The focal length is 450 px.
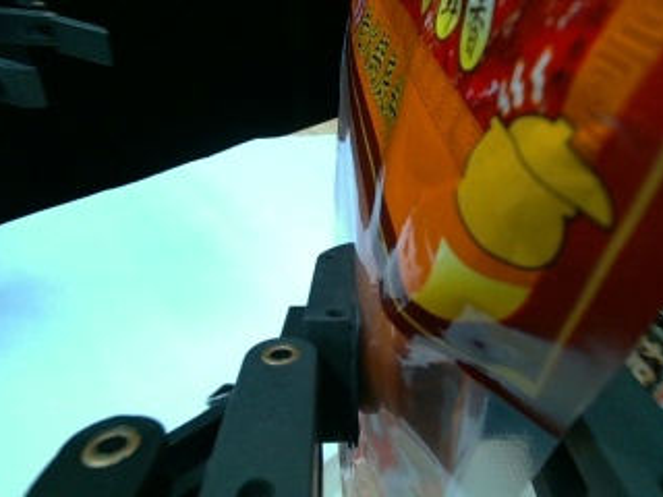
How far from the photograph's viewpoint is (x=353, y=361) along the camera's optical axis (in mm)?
81

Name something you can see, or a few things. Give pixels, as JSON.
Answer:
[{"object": "bag", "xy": [552, 208]}]

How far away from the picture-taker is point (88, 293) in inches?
17.91

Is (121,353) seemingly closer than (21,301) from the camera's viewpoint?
Yes

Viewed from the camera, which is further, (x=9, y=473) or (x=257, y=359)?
(x=9, y=473)

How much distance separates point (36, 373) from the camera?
1.272 ft

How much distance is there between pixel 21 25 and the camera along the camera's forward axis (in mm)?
323

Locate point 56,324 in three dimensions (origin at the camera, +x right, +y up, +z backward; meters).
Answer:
(-0.249, -0.069, -0.427)

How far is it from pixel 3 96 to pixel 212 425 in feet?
0.958

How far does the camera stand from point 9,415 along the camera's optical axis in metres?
0.360

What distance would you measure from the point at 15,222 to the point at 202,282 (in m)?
0.263

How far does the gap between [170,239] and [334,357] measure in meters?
0.468

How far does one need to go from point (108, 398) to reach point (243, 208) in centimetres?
25.9

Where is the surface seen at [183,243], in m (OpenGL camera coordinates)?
(-0.161, 0.006, -0.506)

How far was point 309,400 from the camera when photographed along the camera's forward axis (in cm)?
6.4

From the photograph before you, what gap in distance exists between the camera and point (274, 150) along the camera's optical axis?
2.151 feet

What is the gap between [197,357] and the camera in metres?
0.389

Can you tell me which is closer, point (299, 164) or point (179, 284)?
point (179, 284)
